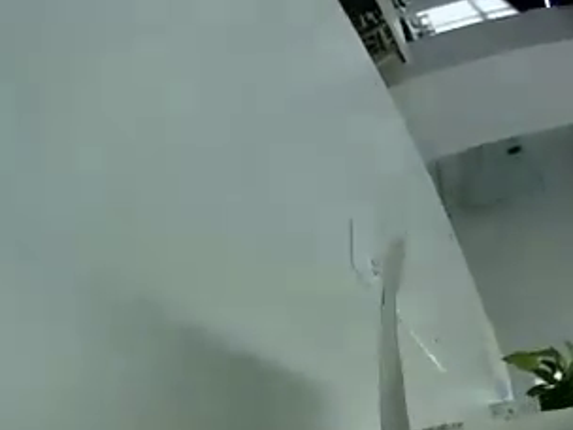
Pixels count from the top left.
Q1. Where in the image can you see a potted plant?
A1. (564, 381)

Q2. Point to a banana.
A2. The camera can't see the banana from here.

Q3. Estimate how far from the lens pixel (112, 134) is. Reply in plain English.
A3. It's roughly 152 mm from the lens.

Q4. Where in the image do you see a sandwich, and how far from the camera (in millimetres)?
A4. This photo doesn't show any sandwich.

